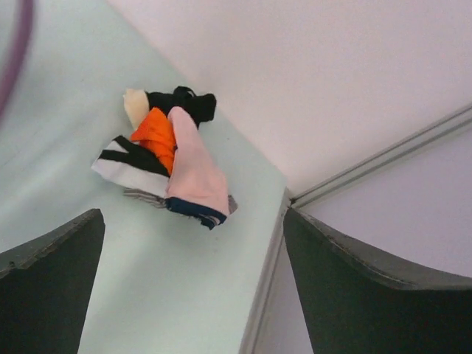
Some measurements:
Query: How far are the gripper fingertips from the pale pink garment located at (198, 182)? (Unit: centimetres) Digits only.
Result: 35.4
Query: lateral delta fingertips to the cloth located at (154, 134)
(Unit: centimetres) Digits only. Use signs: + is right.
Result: -6.4
